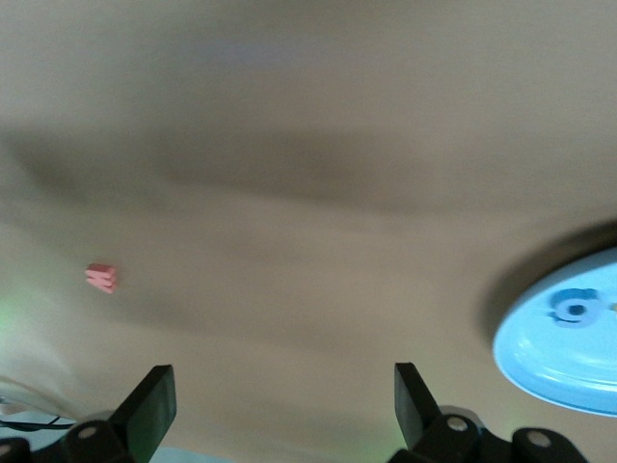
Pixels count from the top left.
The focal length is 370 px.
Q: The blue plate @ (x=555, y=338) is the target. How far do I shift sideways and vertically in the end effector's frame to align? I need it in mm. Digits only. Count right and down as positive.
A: (190, 29)
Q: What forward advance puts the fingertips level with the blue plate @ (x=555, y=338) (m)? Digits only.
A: 0.100
